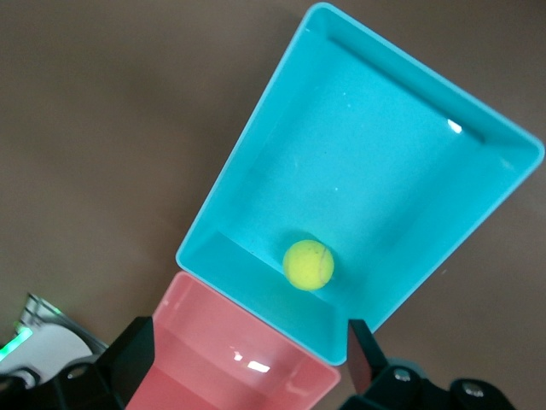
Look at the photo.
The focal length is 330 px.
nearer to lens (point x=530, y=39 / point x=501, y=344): point x=530, y=39
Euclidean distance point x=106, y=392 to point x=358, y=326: 9.4 centimeters
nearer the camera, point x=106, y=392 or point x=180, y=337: point x=106, y=392
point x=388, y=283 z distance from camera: 39.8 centimeters
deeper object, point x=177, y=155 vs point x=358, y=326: point x=177, y=155
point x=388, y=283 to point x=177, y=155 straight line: 32.7 centimeters
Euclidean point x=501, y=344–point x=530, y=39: 38.7 centimeters
